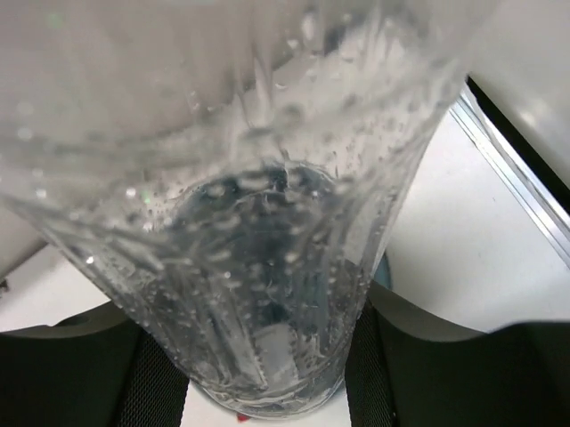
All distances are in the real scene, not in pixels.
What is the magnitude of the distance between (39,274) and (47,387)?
2.972 ft

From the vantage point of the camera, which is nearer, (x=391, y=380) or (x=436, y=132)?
(x=391, y=380)

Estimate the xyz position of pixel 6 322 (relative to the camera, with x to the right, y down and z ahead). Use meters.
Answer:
(-0.654, 0.244, 0.809)

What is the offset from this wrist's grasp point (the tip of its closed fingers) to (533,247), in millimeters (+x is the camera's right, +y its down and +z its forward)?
(324, 21, 293)

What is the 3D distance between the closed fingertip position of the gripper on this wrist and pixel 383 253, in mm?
388

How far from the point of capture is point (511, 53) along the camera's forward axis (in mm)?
427

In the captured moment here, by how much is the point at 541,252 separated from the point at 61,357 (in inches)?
20.75

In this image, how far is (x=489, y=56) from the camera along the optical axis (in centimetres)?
47.2

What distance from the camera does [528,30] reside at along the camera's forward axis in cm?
38.3

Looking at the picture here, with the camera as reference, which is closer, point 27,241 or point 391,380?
point 391,380

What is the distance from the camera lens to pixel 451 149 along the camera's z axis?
49.8 cm

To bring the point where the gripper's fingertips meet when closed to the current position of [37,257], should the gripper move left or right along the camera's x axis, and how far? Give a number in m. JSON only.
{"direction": "left", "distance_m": 0.568}

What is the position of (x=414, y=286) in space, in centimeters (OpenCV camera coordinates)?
(18.2, 9.5, 49.0)

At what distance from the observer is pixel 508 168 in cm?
48.6

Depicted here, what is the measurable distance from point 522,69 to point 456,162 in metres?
0.133

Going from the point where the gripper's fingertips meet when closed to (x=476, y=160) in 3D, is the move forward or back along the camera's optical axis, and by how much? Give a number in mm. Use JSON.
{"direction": "forward", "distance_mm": 332}

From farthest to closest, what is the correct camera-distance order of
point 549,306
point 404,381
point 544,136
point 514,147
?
point 514,147, point 544,136, point 549,306, point 404,381

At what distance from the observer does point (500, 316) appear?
44.5cm

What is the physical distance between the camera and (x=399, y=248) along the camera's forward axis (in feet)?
1.658

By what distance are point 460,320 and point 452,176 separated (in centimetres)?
19.8

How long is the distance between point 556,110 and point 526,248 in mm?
172

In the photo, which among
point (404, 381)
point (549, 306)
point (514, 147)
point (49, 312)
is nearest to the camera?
point (404, 381)

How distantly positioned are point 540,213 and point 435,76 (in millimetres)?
244

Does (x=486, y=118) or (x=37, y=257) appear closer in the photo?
(x=486, y=118)

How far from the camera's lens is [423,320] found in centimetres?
7.7

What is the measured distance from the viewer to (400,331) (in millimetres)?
68

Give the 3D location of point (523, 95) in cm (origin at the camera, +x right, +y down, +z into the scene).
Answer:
(31.2, -16.2, 45.2)
